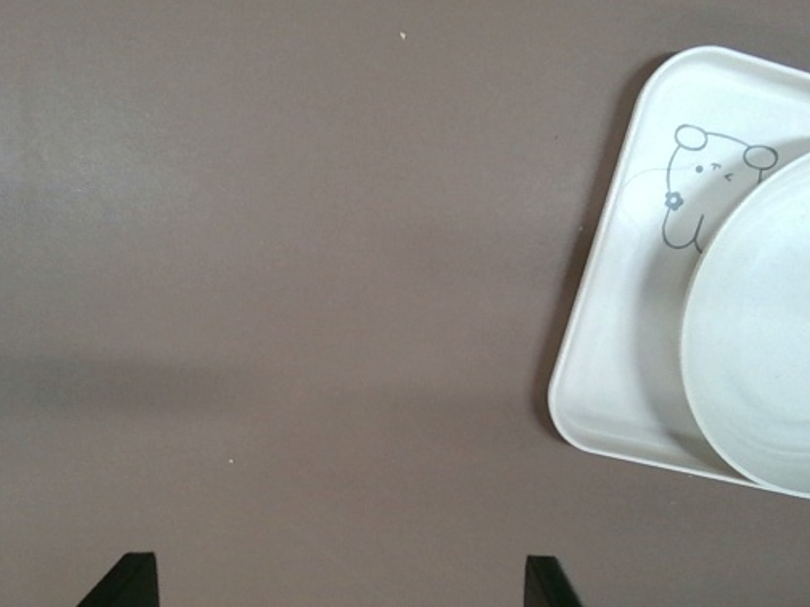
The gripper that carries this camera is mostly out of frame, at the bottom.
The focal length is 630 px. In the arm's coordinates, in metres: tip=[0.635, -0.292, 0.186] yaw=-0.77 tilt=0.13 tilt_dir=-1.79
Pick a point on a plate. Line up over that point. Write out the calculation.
Plate: at (786, 305)
Where the gripper would land: (338, 402)
Error right in the picture ≈ 0.256 m
Error up in the picture ≈ 0.049 m
Picture right, in the arm's axes = (cos(yaw), sin(yaw)) = (cos(-0.77), sin(-0.77)) = (0.718, -0.696)
Picture up, in the arm's axes = (-sin(yaw), cos(yaw)) = (0.696, 0.718)
Move = error right · picture right + error up · picture up = 0.256 · (0.718, -0.696) + 0.049 · (0.696, 0.718) = (0.218, -0.143) m
Goal = tip + move = (0.635, -0.292) + (0.218, -0.143) = (0.853, -0.435) m
Length of the move = √(0.218² + (-0.143)²) = 0.261 m
Lined up already (within 0.02 m)? 0.261 ≥ 0.02, so no
